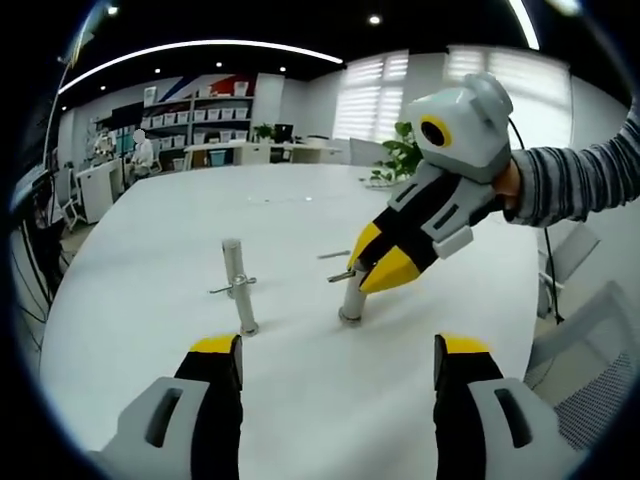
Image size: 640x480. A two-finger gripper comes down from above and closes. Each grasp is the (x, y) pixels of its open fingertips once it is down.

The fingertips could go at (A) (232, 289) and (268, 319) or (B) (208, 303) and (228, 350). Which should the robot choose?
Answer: A

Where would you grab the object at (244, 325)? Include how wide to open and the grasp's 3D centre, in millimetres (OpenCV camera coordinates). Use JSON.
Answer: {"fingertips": [[220, 299], [270, 317]], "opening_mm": 50, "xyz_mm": [-75, 53, 161]}

